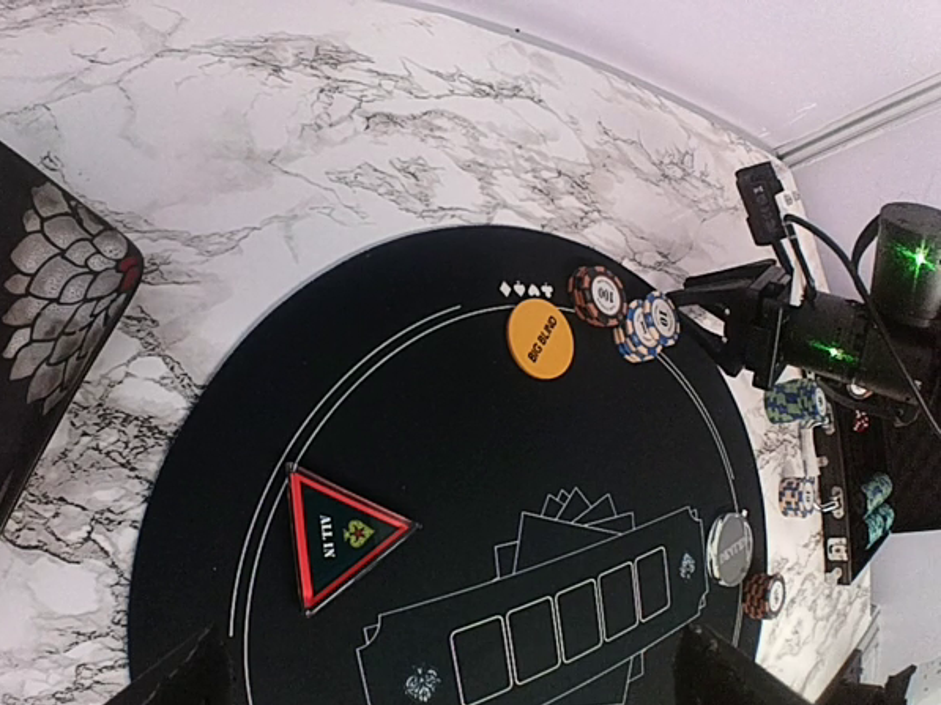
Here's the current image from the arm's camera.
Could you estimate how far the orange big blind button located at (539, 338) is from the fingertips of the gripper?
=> The orange big blind button located at (539, 338) is 240mm away.
